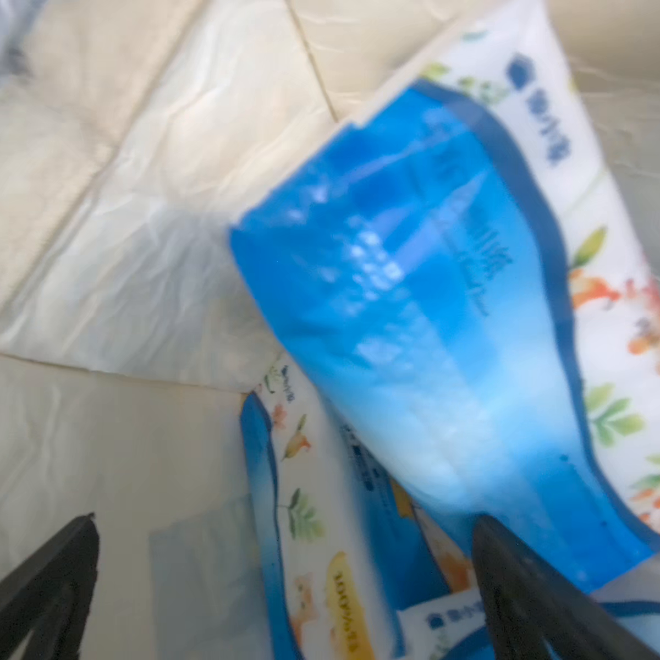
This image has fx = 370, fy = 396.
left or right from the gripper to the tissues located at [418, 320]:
Right
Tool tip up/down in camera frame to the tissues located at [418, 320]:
Up
